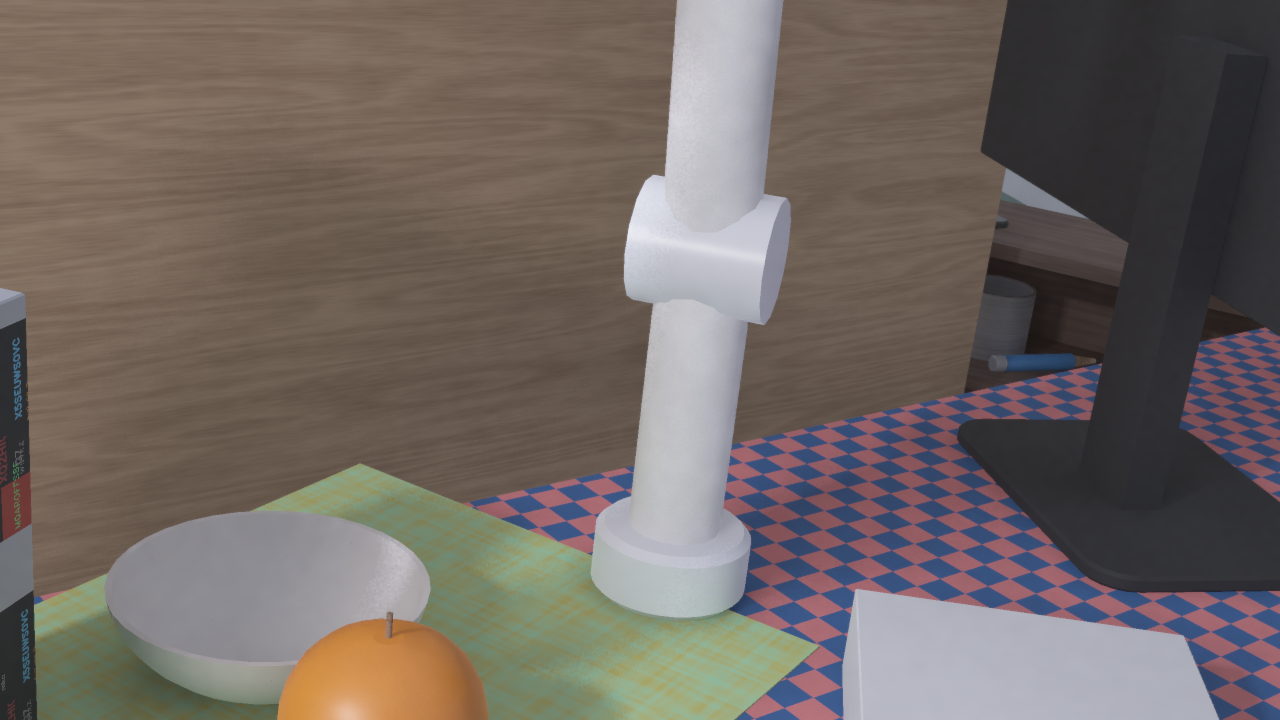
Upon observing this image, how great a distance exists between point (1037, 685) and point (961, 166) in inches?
37.56

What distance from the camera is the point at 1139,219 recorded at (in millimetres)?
947

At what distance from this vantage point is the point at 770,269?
75.3 cm

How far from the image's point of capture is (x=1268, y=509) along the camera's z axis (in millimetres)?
984

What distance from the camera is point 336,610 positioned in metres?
0.759

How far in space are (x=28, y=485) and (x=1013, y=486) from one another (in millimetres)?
582

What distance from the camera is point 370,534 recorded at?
766mm

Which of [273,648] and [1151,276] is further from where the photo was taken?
[1151,276]

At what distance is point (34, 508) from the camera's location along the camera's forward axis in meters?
1.108

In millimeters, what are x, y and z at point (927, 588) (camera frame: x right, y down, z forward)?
(152, 121, 862)

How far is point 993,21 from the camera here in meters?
1.536

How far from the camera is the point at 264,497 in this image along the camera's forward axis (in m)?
1.219

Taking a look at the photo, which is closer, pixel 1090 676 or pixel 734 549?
pixel 1090 676

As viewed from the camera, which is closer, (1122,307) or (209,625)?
(209,625)

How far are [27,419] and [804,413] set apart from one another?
102.8cm

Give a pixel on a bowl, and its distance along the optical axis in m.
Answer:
(255, 596), 0.762 m

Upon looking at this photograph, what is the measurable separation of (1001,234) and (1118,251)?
0.125 metres

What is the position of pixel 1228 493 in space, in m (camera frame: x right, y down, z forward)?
(0.362, 0.082, 1.000)
